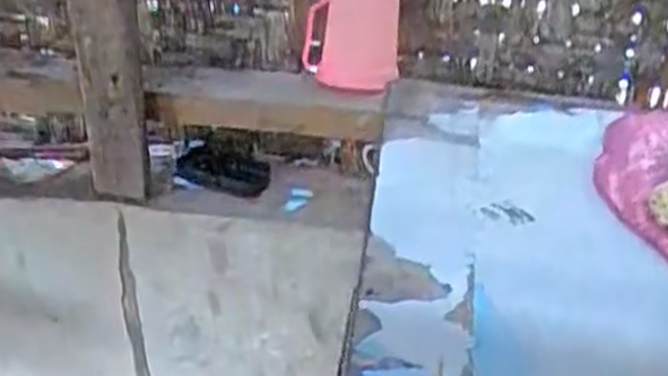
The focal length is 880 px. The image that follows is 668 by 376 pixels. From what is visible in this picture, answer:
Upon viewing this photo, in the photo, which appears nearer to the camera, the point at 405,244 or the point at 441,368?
the point at 441,368

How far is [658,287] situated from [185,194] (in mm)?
591

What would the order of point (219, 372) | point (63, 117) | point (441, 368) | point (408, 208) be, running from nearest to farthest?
1. point (441, 368)
2. point (408, 208)
3. point (63, 117)
4. point (219, 372)

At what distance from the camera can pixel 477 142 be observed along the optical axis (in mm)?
724

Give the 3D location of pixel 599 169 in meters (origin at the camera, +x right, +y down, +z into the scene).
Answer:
(0.205, -0.013, 0.692)

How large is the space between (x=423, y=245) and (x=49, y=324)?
2.289ft

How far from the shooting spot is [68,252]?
1057mm

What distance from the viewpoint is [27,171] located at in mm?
1075

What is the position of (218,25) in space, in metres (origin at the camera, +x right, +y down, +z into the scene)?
(-0.131, -0.183, 1.016)

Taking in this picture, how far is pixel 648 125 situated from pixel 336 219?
14.09 inches

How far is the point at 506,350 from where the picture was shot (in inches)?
20.63

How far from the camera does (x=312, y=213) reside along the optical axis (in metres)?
1.003

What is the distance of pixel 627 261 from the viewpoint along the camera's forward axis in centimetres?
61.1

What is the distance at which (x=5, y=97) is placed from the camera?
1.047 meters

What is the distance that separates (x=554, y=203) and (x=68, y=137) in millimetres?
627

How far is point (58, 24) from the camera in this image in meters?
1.053

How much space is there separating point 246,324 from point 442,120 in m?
0.456

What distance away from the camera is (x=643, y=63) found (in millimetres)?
993

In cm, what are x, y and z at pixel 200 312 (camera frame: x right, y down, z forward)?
(-16.6, 15.5, 108.5)

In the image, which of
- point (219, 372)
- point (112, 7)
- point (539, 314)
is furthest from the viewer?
point (219, 372)

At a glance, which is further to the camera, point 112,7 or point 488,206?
point 112,7

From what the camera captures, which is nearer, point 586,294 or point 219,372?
point 586,294

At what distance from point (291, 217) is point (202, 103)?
161 millimetres
